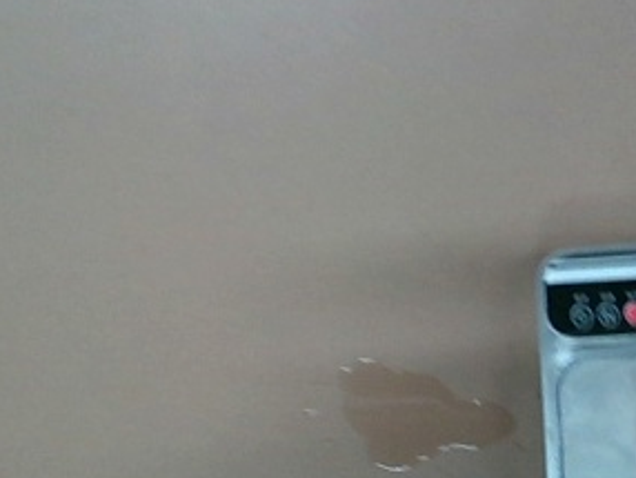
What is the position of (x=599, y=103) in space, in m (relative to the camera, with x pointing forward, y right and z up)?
(0.460, 0.154, 0.074)

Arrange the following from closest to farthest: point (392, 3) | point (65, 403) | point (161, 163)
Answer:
1. point (392, 3)
2. point (161, 163)
3. point (65, 403)

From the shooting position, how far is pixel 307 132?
0.485 metres

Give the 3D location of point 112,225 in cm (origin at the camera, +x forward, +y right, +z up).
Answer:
(51.4, -12.0, 0.8)

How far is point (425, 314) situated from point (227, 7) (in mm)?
207

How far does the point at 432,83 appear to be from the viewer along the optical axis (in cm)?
47.0

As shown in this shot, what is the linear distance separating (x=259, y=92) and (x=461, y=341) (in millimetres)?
185

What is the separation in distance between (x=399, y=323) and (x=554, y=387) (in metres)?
0.095

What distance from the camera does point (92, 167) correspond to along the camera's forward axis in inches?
19.95

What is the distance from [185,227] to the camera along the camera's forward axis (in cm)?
50.8

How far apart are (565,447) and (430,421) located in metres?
0.082

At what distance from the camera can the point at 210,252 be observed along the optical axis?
510 millimetres

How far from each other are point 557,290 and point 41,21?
1.068ft

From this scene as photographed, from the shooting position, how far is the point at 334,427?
52.6cm

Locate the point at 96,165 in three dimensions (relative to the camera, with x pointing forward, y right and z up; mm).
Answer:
(506, -127, 43)

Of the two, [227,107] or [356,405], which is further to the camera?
[356,405]

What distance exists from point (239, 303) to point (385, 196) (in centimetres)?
10.8

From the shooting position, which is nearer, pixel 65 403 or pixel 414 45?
pixel 414 45

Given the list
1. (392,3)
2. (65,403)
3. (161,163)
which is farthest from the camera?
(65,403)

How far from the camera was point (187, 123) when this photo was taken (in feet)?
1.618

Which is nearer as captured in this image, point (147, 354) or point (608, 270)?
point (608, 270)

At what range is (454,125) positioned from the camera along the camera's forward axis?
0.474 m

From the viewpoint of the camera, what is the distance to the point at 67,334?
1.751 feet
